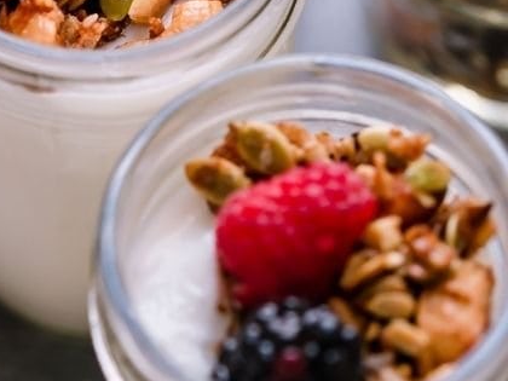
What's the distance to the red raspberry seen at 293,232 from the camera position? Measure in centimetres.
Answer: 39.1 centimetres
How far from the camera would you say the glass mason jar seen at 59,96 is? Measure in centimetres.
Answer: 42.8 centimetres
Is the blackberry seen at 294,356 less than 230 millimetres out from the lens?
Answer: no
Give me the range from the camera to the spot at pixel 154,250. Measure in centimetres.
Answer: 41.3 centimetres
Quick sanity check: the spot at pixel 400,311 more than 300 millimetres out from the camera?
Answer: yes
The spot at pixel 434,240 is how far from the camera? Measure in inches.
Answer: 15.7 inches
